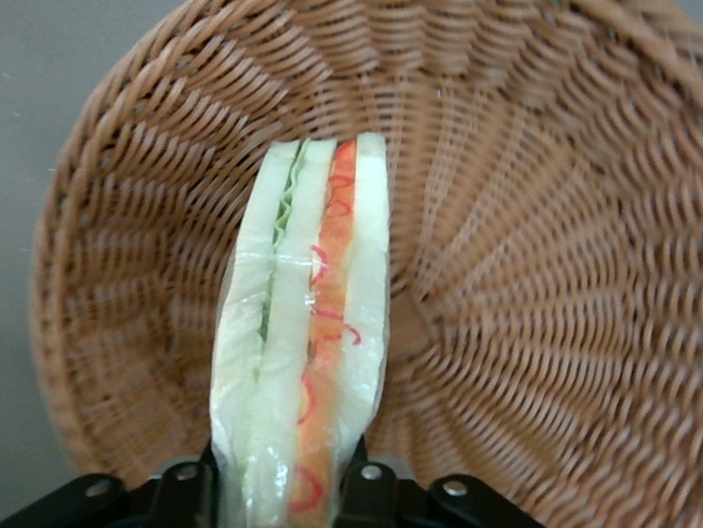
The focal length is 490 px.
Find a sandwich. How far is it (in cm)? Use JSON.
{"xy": [302, 349], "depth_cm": 13.7}
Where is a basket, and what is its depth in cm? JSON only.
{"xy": [527, 223], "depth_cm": 21.0}
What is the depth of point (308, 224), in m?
0.157
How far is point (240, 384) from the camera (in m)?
0.133
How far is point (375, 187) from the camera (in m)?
0.165
